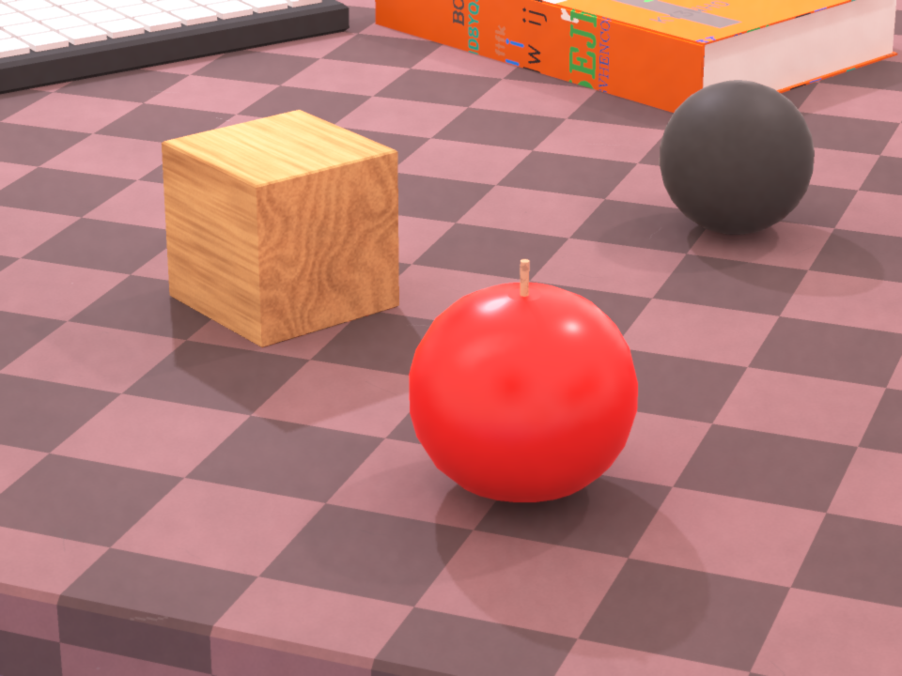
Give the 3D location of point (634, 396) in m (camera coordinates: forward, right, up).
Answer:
(0.630, 0.051, -0.016)

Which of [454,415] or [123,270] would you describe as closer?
[454,415]

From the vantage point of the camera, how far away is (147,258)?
81.5cm

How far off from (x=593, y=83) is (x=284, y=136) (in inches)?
10.64

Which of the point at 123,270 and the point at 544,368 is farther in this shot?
the point at 123,270

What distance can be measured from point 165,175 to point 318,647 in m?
0.24

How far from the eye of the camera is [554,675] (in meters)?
0.56

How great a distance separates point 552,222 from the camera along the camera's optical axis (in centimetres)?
84.8

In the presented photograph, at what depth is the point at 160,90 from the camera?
1.00 m

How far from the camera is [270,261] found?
2.400ft

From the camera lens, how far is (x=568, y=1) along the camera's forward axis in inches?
39.76

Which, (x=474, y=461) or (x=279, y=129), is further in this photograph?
(x=279, y=129)

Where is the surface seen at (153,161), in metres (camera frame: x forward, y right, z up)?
(0.912, -0.120, 0.071)

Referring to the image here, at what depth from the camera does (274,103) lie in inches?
38.70

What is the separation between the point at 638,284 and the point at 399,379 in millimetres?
115

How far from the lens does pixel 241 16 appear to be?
106.0 cm

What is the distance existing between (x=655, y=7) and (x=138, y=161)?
246mm

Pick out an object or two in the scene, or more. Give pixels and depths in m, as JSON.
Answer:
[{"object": "ball", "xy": [737, 157], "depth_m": 0.802}]
